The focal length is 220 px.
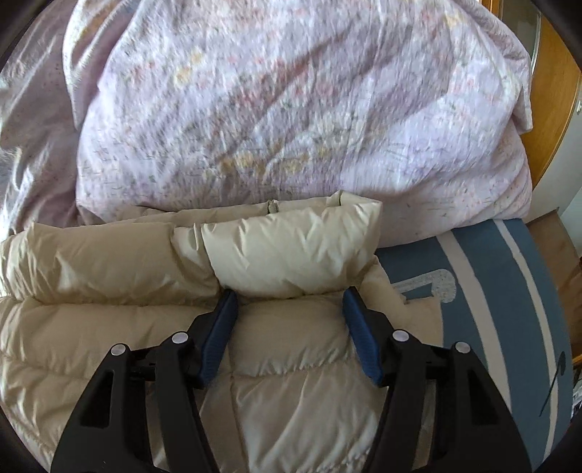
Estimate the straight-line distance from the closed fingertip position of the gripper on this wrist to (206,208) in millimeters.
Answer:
82

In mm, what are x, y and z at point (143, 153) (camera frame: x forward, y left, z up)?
(117, 96, 53)

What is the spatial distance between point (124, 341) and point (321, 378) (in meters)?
0.103

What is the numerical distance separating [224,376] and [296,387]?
1.33 inches

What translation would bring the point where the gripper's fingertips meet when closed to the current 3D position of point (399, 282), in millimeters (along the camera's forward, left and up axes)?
(35, -89, -2)

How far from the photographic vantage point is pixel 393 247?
183 mm

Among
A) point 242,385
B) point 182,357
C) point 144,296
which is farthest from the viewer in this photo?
point 144,296

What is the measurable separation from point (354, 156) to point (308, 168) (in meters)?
0.030

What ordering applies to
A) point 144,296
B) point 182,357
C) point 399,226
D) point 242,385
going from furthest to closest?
point 399,226 → point 144,296 → point 242,385 → point 182,357

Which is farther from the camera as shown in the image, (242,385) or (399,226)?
(399,226)

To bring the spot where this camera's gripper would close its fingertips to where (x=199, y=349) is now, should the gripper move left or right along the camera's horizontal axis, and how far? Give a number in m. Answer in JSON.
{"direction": "left", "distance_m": 0.034}

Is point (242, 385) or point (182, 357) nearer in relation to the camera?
point (182, 357)

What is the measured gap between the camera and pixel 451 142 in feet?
0.343

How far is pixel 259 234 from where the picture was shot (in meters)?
0.105

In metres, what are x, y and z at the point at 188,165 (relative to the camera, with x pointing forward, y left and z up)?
(0.124, 0.062, 0.043)

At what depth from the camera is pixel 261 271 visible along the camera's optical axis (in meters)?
0.106

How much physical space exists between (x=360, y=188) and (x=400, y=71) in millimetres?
81

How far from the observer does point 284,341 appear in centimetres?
9.9

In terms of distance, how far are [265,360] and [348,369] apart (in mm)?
40

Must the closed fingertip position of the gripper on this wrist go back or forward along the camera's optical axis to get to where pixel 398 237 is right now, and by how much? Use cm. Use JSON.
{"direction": "forward", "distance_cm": 3.6}

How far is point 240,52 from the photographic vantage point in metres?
0.080

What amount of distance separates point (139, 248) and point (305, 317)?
9.7 cm

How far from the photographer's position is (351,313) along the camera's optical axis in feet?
0.324

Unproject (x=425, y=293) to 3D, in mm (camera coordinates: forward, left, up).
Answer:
(158, -115, -48)

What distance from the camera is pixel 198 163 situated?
123mm

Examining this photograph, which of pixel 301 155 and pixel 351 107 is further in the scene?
pixel 301 155

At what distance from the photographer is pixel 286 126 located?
0.365 feet
